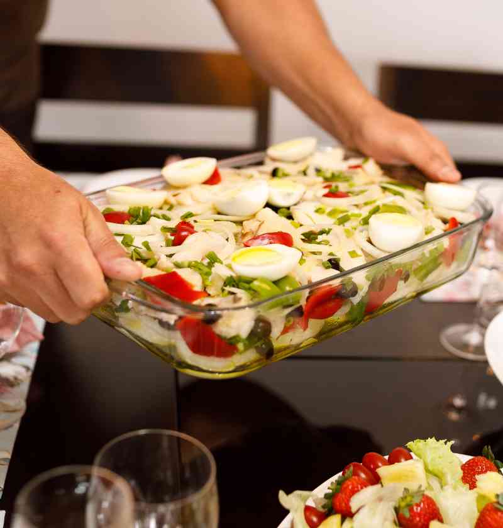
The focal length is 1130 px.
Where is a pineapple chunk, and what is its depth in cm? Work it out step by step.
Pixel: (405, 474)
Edges: (377, 472), (425, 475)
Apparent span = √((425 − 377)² + (475 − 472)²) = 48 px
Physical span ≈ 3.5 cm
Depth = focal length × physical span / apparent span = 1130 × 3.5 / 48 = 82.4 cm
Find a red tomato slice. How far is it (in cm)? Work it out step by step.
Pixel: (175, 286)
Edges: (146, 276), (207, 296)
Apparent span = √((207 − 146)² + (296 − 276)²) = 64 px
Physical span ≈ 5.2 cm
Depth = focal length × physical span / apparent span = 1130 × 5.2 / 64 = 91.8 cm
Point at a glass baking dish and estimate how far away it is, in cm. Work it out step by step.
Pixel: (358, 306)
Edges: (104, 322), (475, 249)
Apparent span = √((475 − 104)² + (322 − 249)²) = 378 px
Physical span ≈ 31.5 cm
Depth = focal length × physical span / apparent span = 1130 × 31.5 / 378 = 94.2 cm
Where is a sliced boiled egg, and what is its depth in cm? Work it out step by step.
Pixel: (265, 261)
Edges: (231, 263), (300, 258)
Apparent span = √((300 − 231)² + (263 − 258)²) = 69 px
Physical span ≈ 5.7 cm
Depth = focal length × physical span / apparent span = 1130 × 5.7 / 69 = 93.3 cm
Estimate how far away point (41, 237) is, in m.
0.87
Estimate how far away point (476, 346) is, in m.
1.16
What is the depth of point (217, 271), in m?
0.94
